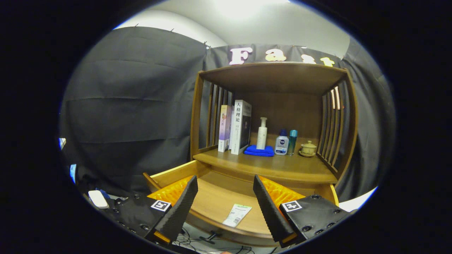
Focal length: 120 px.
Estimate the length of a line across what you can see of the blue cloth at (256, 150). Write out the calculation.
Actual size ≈ 12.7 cm
Edge pixels: (245, 150), (273, 151)
Size in the image = √((273 − 245)² + (151 − 150)²) = 28 px
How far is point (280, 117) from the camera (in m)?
0.594
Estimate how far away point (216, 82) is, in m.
0.525
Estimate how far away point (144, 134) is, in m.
0.769
